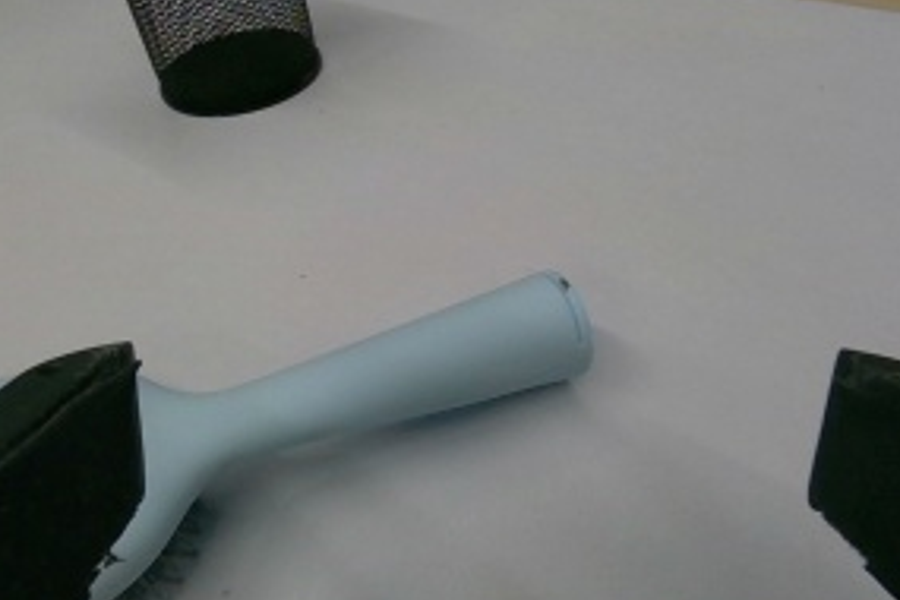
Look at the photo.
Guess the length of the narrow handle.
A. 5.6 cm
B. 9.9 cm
B.
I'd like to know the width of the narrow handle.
2.3 cm
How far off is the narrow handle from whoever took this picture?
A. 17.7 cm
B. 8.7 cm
A.
